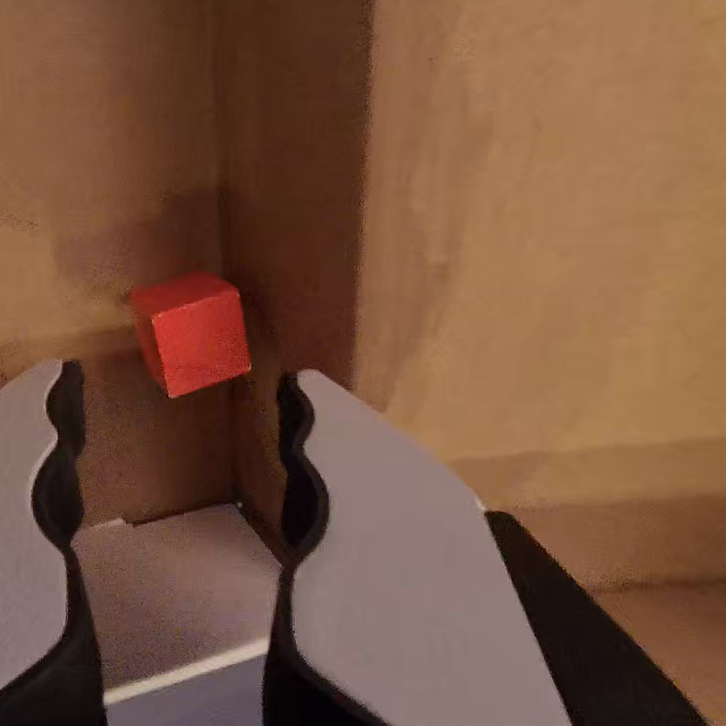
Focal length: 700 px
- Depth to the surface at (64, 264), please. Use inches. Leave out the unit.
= 5.9
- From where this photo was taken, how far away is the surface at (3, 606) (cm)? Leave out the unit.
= 6.7
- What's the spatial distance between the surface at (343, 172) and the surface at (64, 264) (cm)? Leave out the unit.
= 6.7
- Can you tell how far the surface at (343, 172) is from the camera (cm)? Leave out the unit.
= 12.8
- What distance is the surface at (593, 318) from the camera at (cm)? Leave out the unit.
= 14.5
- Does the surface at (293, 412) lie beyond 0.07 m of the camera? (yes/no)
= yes
